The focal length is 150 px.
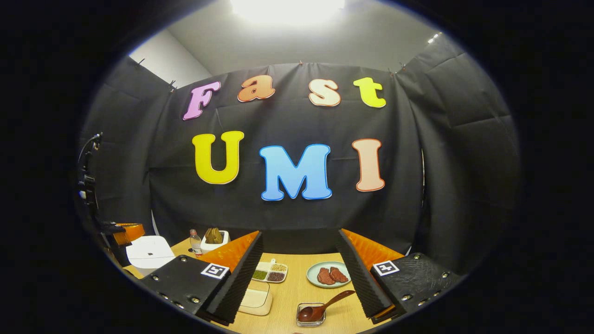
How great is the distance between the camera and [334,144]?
74.1 cm

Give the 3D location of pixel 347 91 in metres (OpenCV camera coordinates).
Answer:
(0.308, -0.553, 0.762)

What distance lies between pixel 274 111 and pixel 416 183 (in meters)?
0.957

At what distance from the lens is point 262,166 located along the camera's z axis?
739mm

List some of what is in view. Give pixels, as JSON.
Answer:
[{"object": "spoon", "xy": [325, 306]}, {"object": "cooker", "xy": [149, 253]}]

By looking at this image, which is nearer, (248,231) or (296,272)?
(296,272)

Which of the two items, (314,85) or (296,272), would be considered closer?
(296,272)

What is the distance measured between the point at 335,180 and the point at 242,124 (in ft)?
1.998

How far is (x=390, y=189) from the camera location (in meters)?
0.711

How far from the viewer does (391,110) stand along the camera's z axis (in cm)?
73.7

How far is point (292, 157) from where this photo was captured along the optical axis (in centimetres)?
74.0

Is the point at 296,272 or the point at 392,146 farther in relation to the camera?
the point at 392,146

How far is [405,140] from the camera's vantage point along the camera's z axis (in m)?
0.705

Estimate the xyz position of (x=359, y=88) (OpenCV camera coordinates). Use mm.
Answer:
(396, -600, 761)

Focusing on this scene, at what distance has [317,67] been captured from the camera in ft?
2.562

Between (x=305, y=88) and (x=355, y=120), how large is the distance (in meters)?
0.367

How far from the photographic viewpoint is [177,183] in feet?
2.310

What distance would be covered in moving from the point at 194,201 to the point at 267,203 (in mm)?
469
